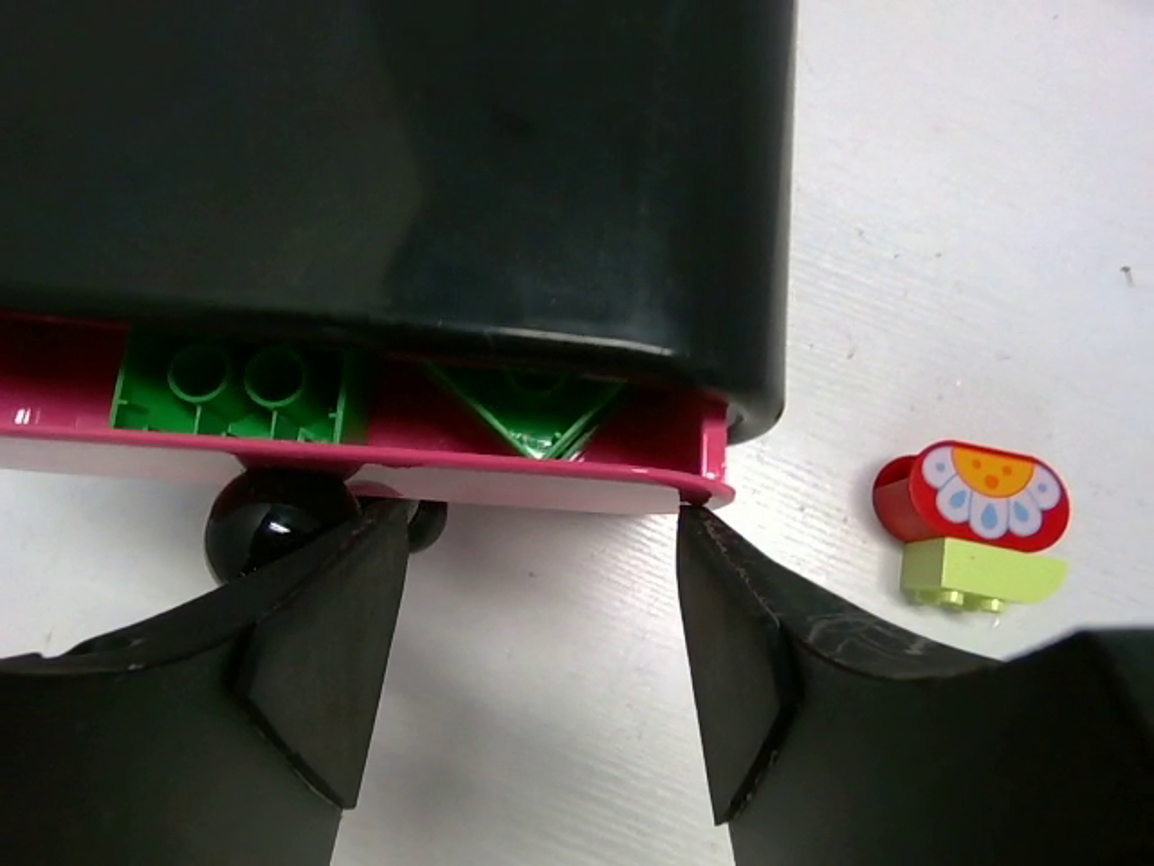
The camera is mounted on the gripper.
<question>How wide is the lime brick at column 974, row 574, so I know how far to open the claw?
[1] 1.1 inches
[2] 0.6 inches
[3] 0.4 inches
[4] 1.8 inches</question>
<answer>[1]</answer>
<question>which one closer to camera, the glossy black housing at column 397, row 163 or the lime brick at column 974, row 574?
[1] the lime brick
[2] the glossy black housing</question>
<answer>[2]</answer>
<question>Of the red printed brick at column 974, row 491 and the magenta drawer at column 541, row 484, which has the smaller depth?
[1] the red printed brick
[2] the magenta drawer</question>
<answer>[2]</answer>
